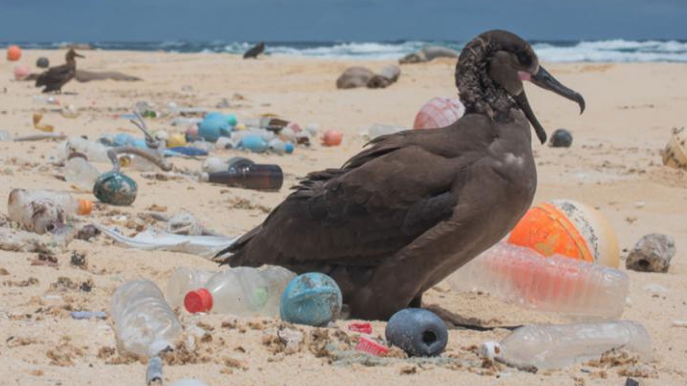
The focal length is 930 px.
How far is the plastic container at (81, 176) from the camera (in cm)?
761.3
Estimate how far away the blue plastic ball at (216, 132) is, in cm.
1118.8
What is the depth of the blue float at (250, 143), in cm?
1074.2
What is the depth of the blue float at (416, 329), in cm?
386.9
